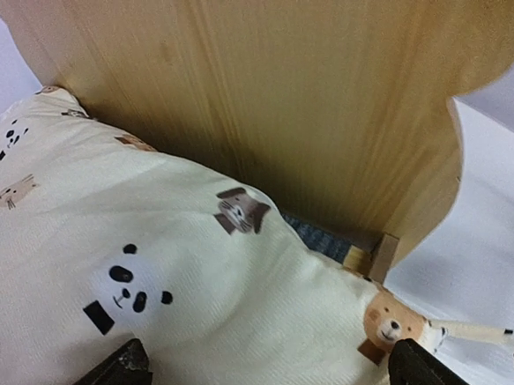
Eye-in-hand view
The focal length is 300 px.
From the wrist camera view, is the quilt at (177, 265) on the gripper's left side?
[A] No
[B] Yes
[B] Yes
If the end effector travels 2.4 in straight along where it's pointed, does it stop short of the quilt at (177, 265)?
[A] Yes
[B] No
[B] No
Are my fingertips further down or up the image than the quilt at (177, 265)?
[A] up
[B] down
[B] down
